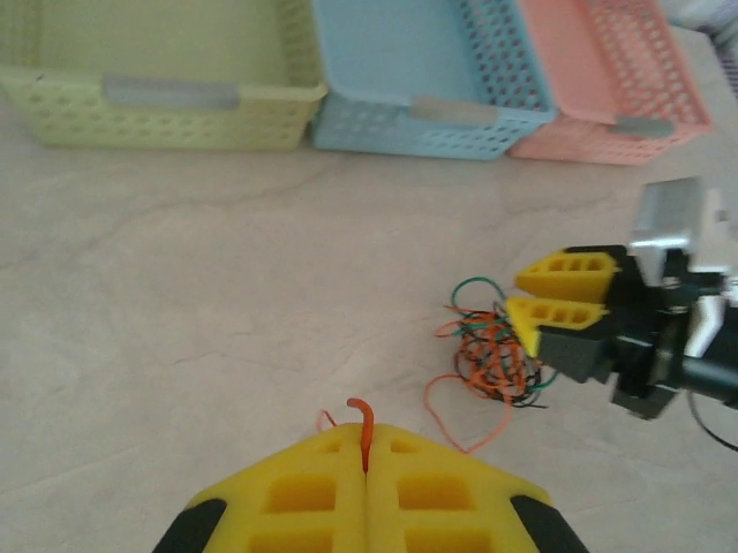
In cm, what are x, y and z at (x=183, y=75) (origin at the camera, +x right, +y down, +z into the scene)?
(-15.1, -17.2, 38.1)

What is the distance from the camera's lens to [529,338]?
27.8 cm

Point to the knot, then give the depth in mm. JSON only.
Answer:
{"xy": [496, 357], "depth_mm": 352}

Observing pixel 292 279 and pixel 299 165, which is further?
pixel 299 165

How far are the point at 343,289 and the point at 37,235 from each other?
0.710ft

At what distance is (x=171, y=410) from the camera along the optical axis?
29.3cm

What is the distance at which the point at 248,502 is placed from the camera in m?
0.06

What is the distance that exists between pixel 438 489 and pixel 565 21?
68.5 centimetres

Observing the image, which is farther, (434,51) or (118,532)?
(434,51)

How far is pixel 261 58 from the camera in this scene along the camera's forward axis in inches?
16.22

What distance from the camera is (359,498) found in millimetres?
63

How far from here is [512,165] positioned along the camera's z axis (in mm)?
469

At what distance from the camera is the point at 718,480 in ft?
1.33

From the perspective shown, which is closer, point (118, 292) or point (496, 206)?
point (118, 292)

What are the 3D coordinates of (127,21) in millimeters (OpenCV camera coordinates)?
(-201, -219, 383)

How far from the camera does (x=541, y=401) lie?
379 millimetres

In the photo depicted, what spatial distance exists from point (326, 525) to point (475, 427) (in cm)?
32.0

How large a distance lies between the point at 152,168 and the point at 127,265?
0.08 m
